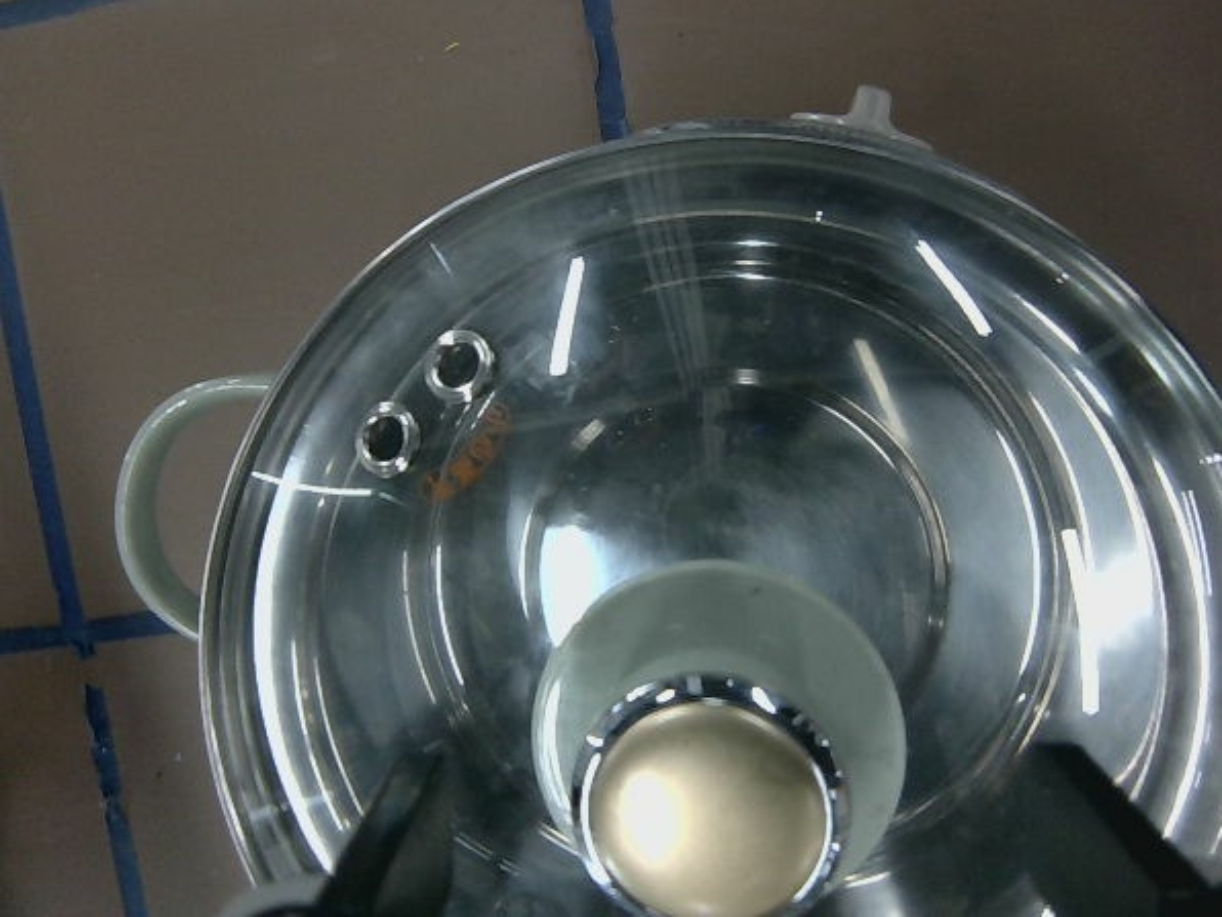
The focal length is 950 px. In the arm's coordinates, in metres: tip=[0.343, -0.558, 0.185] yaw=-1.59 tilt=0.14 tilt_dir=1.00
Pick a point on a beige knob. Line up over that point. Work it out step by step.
Beige knob: at (708, 819)
Going straight down, the gripper lands at: (732, 774)
Offset right in the image: about -0.003 m
Offset up in the image: about -0.003 m
Image right, in the arm's axes = (cos(yaw), sin(yaw)) = (cos(-1.59), sin(-1.59)) = (-0.019, -1.000)
Image up, in the arm's axes = (-sin(yaw), cos(yaw)) = (1.000, -0.019)
Move = offset right * image right + offset up * image up = -0.003 * (-0.019, -1.000) + (-0.003) * (1.000, -0.019) = (-0.003, 0.003) m
Goal = tip + move = (0.343, -0.558) + (-0.003, 0.003) = (0.340, -0.555) m
Length of the move = sqrt((-0.003)^2 + 0.003^2) = 0.004 m
Lined up before moving (within 0.02 m)? 0.004 < 0.02, so yes
